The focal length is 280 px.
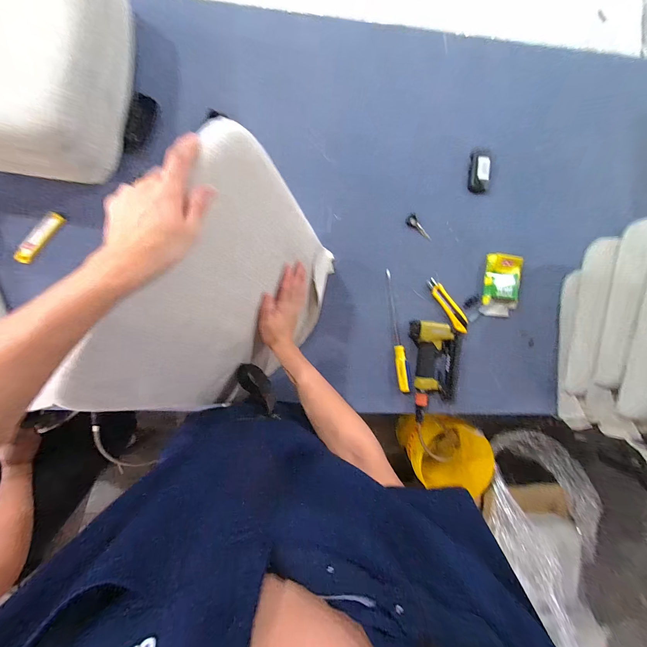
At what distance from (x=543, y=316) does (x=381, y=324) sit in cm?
42.9

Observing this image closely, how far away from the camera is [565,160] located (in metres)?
0.743

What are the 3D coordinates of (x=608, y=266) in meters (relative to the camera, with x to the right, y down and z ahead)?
(0.652, -0.131, 0.648)

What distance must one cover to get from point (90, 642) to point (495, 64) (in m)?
1.176

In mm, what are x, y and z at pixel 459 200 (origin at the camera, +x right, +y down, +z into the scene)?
(353, -319, 734)

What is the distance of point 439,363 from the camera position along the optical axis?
74.5cm

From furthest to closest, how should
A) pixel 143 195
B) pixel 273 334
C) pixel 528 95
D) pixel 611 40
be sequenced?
pixel 611 40 > pixel 528 95 > pixel 273 334 > pixel 143 195

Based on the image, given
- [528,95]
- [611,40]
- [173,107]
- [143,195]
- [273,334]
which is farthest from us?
[611,40]

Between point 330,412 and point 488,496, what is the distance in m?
1.386

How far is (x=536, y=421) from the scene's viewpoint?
5.029 feet

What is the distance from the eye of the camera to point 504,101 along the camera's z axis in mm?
763

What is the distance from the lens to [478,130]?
0.779 m

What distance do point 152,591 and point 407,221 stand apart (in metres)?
0.779

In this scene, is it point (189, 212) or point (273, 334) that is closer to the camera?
point (189, 212)

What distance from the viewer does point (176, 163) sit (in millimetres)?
322

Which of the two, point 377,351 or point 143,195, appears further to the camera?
point 377,351

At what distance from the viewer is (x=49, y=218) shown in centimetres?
64.2

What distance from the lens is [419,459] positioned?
124.6cm

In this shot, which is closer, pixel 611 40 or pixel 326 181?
pixel 326 181

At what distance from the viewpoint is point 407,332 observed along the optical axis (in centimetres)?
73.2

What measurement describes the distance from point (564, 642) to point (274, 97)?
2351 mm

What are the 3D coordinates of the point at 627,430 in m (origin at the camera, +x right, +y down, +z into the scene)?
(0.634, 0.224, 0.591)

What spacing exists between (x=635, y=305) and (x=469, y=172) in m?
0.471
